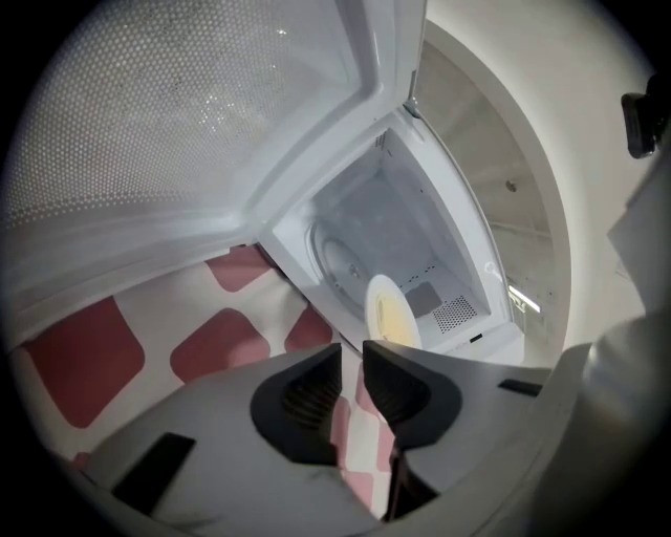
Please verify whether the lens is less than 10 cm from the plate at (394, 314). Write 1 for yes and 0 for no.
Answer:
0
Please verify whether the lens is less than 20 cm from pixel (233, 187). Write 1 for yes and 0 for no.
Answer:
1
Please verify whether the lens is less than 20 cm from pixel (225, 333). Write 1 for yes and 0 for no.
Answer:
1
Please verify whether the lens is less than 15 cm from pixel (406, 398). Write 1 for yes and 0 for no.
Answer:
1
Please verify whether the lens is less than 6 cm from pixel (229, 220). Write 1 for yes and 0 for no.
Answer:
0
